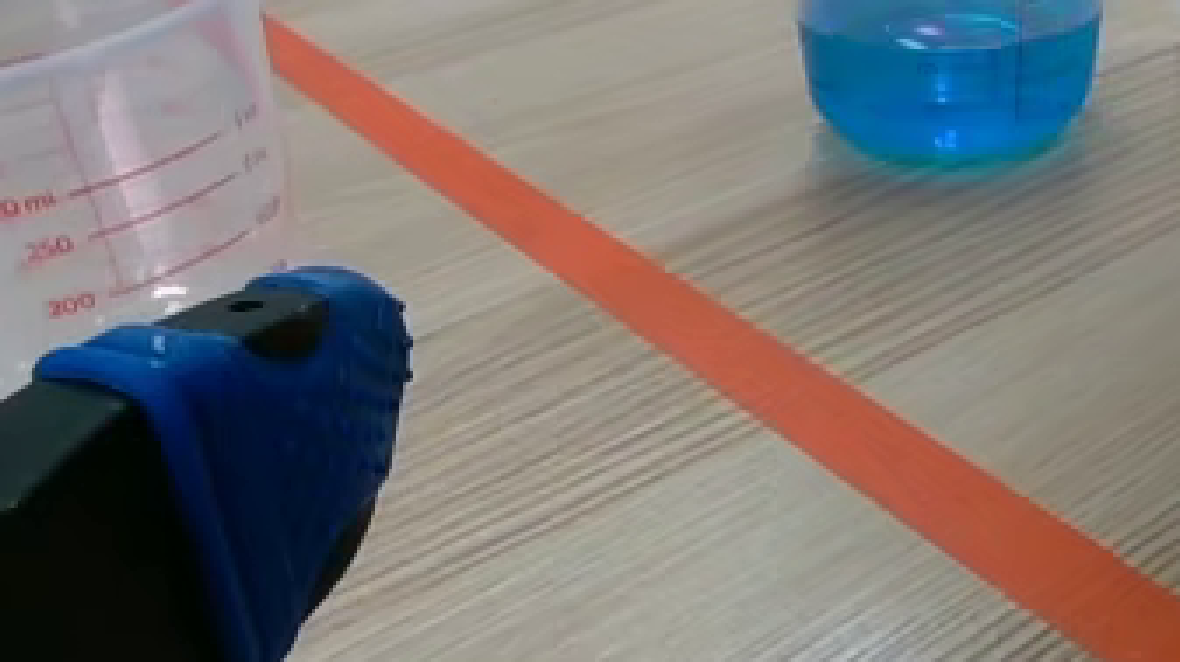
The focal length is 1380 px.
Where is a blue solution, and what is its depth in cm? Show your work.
Pixel: (943, 57)
Edges: (807, 61), (1094, 61)
Size in pixels = 1094 − 807 = 287 px
Physical size ≈ 7.2 cm
Distance from the camera = focal length × physical size ÷ size in pixels = 1380 × 7.2 ÷ 287 = 34.6 cm
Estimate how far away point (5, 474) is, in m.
0.078
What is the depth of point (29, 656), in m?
0.077
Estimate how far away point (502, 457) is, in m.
0.256
